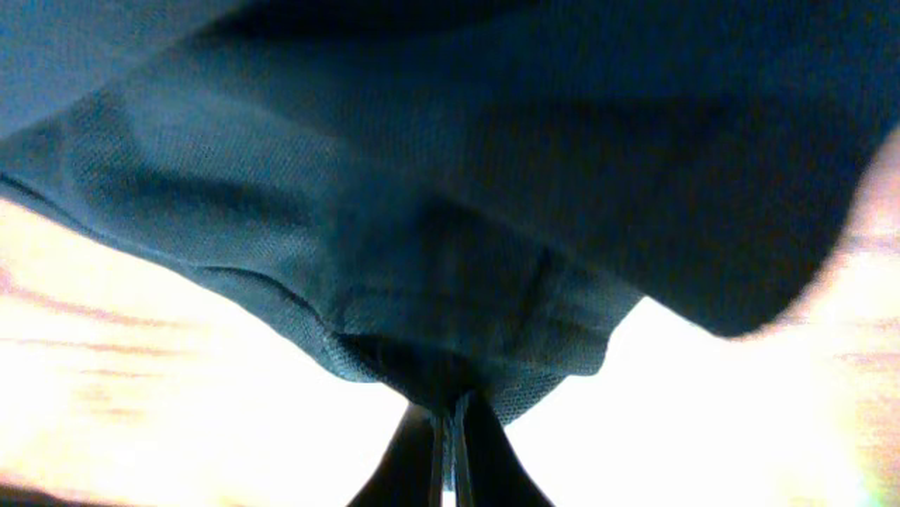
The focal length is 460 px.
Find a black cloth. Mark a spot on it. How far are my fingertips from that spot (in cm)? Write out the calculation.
Where the fingertips would meet: pixel (444, 419), depth: about 9.5 cm
Black cloth: pixel (454, 171), depth: about 8.8 cm
Ahead = object depth - fingertip depth = 8.8 - 9.5 = -0.7 cm
Right of the fingertips: about 0.2 cm
Down from the fingertips: about -5.0 cm
Total distance = sqrt(ahead^2 + right^2 + down^2) = sqrt((-0.7)^2 + 0.2^2 + (-5.0)^2) = 5.1 cm
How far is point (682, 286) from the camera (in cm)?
8.9
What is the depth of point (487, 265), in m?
0.10
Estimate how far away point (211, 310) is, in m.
0.13
